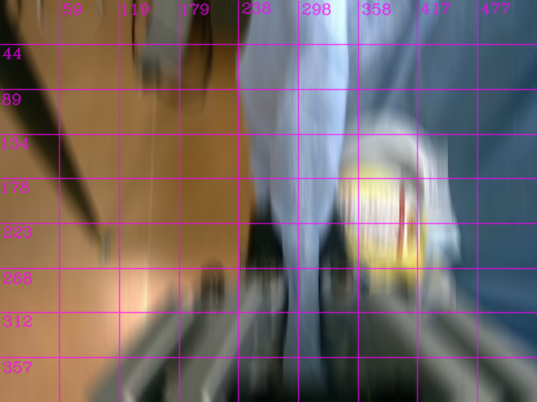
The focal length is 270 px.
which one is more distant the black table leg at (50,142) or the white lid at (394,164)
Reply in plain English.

the black table leg

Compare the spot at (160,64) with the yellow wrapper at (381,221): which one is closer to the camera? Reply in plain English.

The yellow wrapper at (381,221) is closer to the camera.

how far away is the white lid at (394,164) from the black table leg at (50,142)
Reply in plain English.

Best guess: 49.1cm.

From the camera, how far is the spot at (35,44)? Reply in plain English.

The spot at (35,44) sits about 90.2cm away.

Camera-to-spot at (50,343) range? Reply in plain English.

69.4cm.

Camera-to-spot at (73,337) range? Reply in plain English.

Depth: 70.6cm.

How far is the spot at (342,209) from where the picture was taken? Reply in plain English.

It's roughly 18.8cm from the lens.

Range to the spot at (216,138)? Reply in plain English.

About 93.5cm from the camera.

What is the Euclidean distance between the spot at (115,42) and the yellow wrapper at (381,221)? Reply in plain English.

Around 107.3cm, point to point.

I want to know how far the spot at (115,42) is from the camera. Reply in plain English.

95.4cm.

